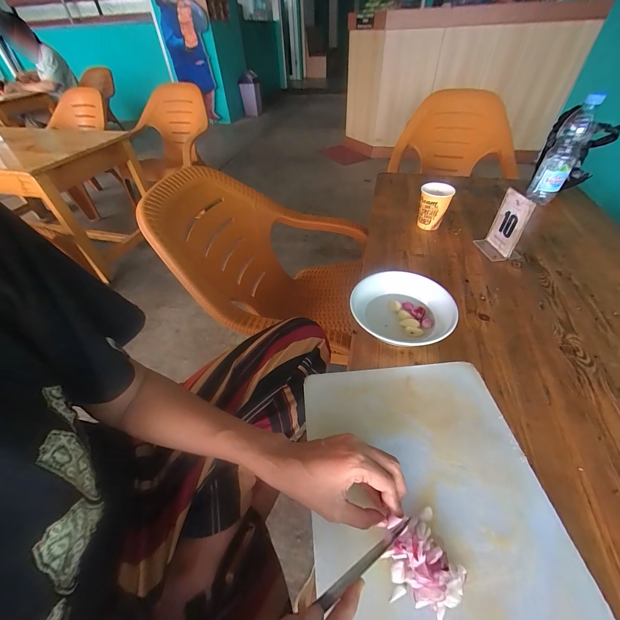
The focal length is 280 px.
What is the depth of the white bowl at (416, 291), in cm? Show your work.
Edges: (350, 308), (458, 308)
Actual size ≈ 17.6 cm
Apparent size = 458 − 350 = 108 px
Distance from the camera = focal length × actual size / apparent size = 280 × 17.6 / 108 = 45.6 cm
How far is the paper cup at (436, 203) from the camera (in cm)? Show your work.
Edges: (434, 181), (434, 230)
Actual size ≈ 11.5 cm
Apparent size = 230 − 181 = 49 px
Distance from the camera = focal length × actual size / apparent size = 280 × 11.5 / 49 = 65.7 cm
